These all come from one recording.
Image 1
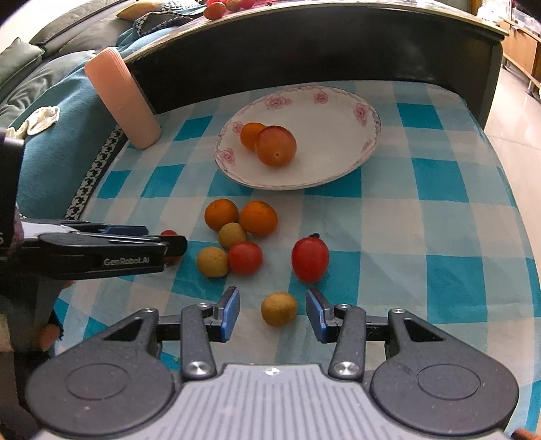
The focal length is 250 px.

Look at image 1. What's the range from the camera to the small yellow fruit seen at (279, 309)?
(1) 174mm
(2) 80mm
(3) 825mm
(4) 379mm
1
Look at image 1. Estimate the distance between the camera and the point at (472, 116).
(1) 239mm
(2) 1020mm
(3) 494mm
1
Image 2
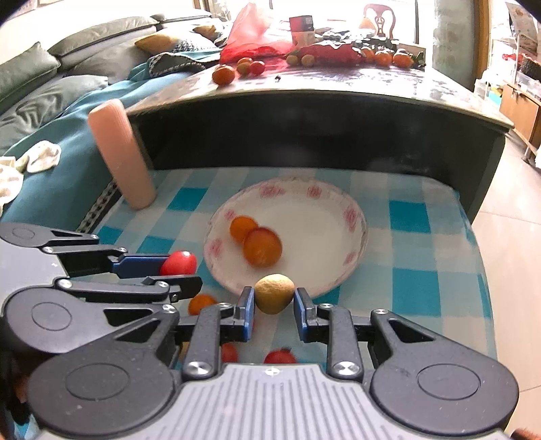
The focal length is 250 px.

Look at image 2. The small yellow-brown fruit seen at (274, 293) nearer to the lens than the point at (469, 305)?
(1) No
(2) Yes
2
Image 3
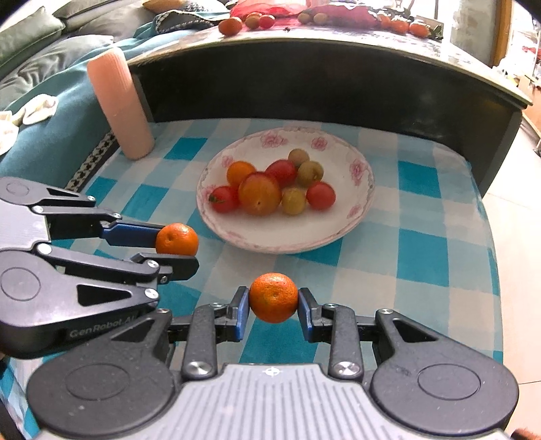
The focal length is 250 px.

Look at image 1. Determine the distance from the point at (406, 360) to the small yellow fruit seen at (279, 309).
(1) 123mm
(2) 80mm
1
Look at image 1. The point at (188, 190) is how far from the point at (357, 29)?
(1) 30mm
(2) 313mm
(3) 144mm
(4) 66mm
2
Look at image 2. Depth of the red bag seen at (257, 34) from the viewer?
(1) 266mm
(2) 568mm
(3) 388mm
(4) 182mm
2
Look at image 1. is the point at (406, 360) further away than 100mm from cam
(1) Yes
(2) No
2
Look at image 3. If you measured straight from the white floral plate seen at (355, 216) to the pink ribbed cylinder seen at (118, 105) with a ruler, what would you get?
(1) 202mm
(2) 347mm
2
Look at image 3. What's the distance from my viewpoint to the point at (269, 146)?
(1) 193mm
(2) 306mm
2
